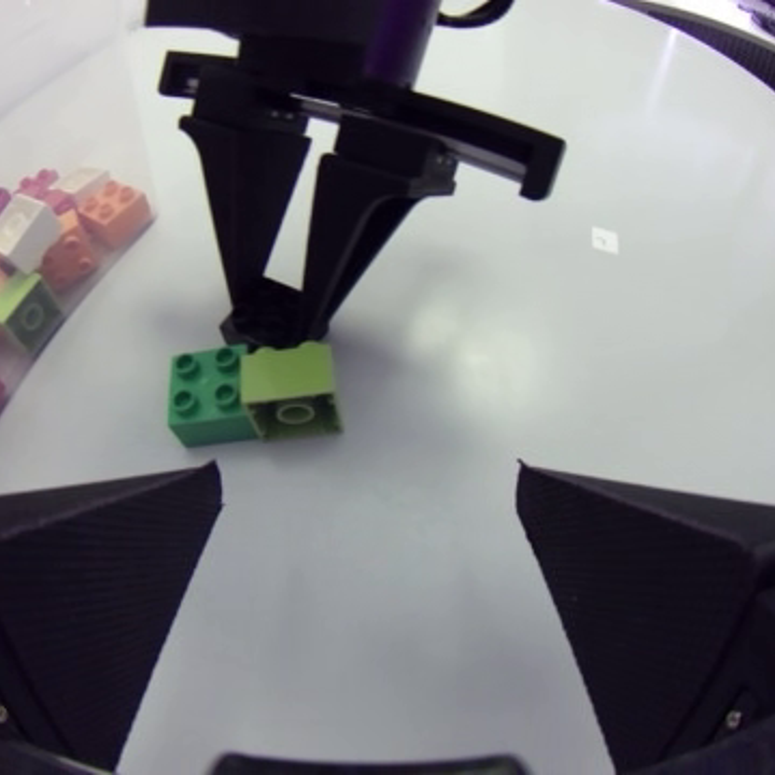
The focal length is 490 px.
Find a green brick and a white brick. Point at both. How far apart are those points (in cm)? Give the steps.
Green brick: pixel (207, 420), depth ≈ 16.5 cm
White brick: pixel (26, 229), depth ≈ 17.1 cm
Gap in the image plane ≈ 12.0 cm
Depth gap = 17.1 − 16.5 = 0.6 cm
Total distance = √(gap in the image plane² + depth gap²) = √(12.0² + 0.6²) = 12.0 cm
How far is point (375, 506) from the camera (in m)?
0.164
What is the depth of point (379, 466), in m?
0.172
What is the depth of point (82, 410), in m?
0.189
